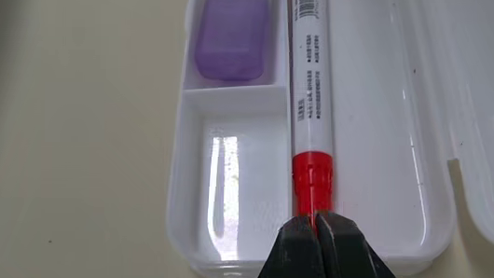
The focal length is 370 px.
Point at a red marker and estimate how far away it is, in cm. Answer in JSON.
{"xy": [313, 132], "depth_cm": 12.5}
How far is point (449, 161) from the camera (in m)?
0.123
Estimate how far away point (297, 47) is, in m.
0.138
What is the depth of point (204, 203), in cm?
12.8
